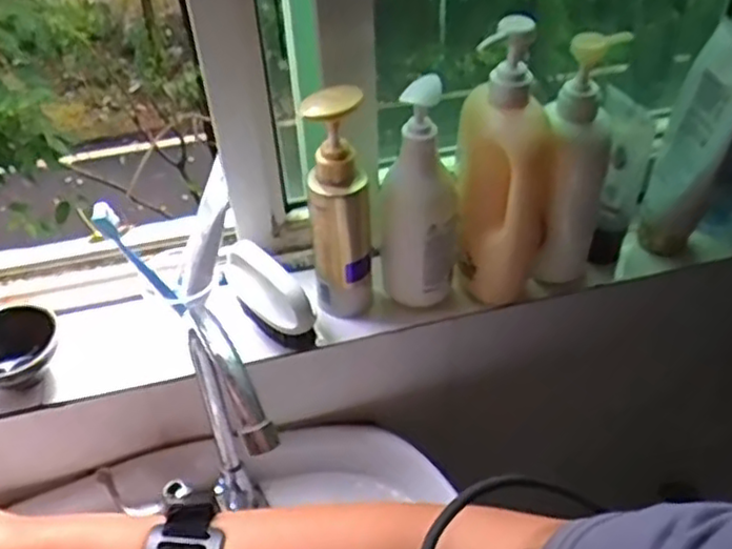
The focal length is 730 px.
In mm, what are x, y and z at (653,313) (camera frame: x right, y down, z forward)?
(399, 55, 1010)

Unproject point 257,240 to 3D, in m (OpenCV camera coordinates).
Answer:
(-0.109, -0.034, 0.726)

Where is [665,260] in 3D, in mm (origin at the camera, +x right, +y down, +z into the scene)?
(321, -15, 780)

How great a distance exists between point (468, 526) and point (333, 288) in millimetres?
381

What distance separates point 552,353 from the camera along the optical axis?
3.888ft

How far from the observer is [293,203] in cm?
76.3

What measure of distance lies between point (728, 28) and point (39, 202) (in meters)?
2.425

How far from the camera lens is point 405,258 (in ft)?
2.265

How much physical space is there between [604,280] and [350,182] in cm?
31.0

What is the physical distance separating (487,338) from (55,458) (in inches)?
26.83

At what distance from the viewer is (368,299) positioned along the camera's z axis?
72.1cm

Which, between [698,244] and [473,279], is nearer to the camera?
[473,279]

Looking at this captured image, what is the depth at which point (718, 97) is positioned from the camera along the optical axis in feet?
2.145

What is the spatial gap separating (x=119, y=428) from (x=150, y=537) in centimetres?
40.4

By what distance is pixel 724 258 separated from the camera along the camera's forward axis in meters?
0.804

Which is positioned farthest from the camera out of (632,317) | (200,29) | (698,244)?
(632,317)

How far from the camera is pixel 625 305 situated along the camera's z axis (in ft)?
3.328

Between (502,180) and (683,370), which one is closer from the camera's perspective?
(502,180)

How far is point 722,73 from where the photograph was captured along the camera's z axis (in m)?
0.637

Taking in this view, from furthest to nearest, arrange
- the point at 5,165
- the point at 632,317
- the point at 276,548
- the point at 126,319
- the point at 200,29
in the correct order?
1. the point at 5,165
2. the point at 632,317
3. the point at 126,319
4. the point at 200,29
5. the point at 276,548

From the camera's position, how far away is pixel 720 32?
2.085 ft

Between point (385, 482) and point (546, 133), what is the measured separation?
0.380 meters

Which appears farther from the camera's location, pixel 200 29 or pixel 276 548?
pixel 200 29
